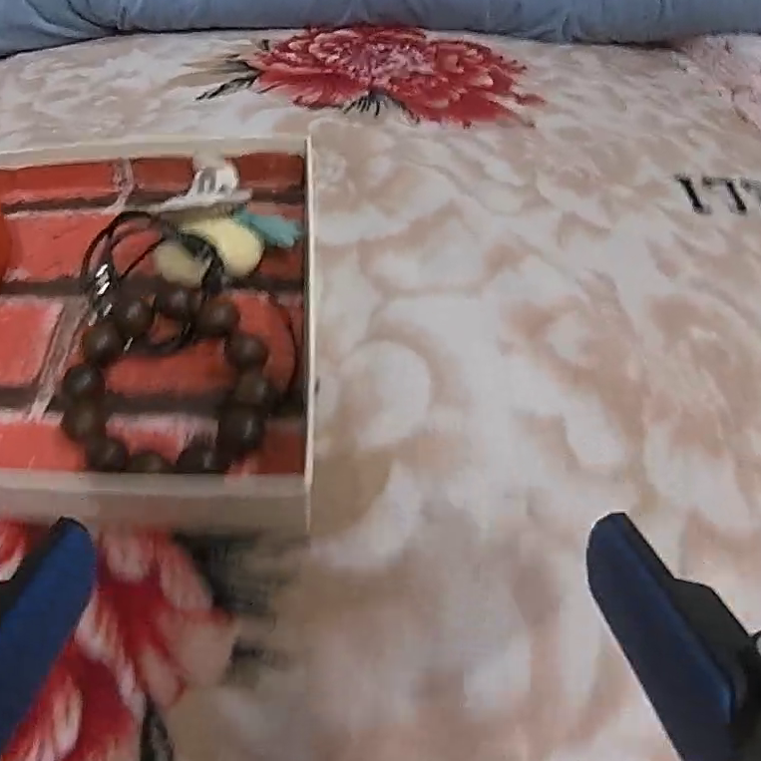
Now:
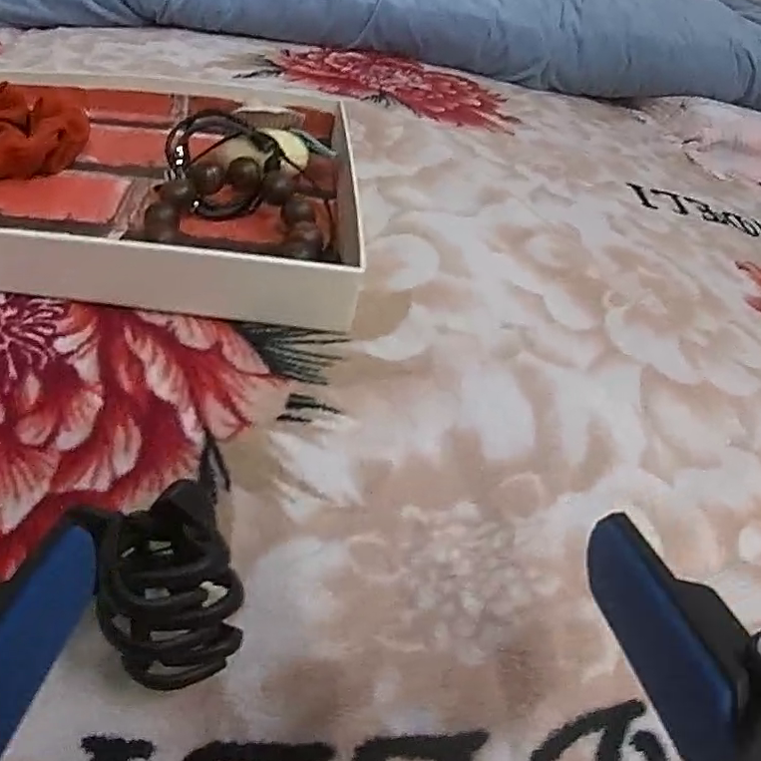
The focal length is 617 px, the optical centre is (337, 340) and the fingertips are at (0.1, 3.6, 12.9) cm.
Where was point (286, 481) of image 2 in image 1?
[232, 758]
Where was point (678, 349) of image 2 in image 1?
[733, 478]
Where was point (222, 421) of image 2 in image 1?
[162, 683]
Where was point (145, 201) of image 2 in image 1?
[72, 346]
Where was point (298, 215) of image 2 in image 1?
[245, 360]
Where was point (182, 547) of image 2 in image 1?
out of view
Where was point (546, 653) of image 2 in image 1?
out of view
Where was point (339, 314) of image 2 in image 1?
[292, 520]
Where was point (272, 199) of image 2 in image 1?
[213, 333]
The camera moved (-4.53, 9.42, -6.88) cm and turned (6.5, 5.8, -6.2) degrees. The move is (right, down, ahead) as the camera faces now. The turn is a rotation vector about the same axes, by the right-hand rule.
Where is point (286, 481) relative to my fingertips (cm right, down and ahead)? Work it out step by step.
Match in image 1: (232, 758)
Lens distortion: too large to triangulate
Depth ~ 20.6 cm
Right of the camera = (x - centre x) * depth / focal length = (286 - 337) * 20.6 / 617 = -1.7 cm
Down from the camera = (y - centre y) * depth / focal length = (481 - 340) * 20.6 / 617 = 4.7 cm
From the fingertips = (right, down, depth) - fingertips = (-1.7, 4.7, 20.6) - (0.1, 3.6, 12.9) = (-1.8, 1.1, 7.7) cm
Between the fingers? no
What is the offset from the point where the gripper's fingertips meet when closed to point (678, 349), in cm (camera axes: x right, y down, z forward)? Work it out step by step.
Match in image 1: (733, 478)
Lens distortion: too large to triangulate
Depth ~ 29.8 cm
Right of the camera ~ 18.5 cm
Down from the camera ~ 0.5 cm
From the fingertips = (right, down, depth) - fingertips = (18.5, 0.5, 29.8) - (0.1, 3.6, 12.9) = (18.4, -3.1, 16.9) cm
Between the fingers? no
